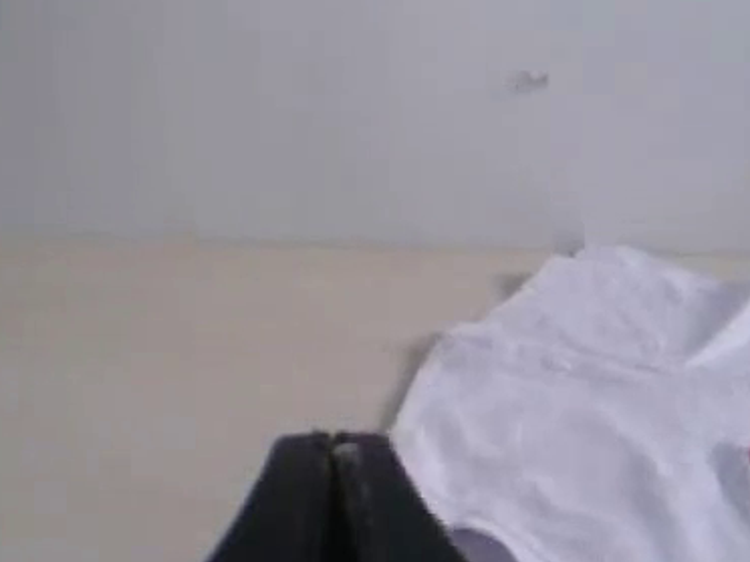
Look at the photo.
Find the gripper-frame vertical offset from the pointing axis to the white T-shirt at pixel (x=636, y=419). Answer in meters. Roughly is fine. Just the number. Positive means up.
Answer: -0.20
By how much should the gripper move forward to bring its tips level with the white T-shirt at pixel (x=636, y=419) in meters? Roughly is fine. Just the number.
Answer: 0.36
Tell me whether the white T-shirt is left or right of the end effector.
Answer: right
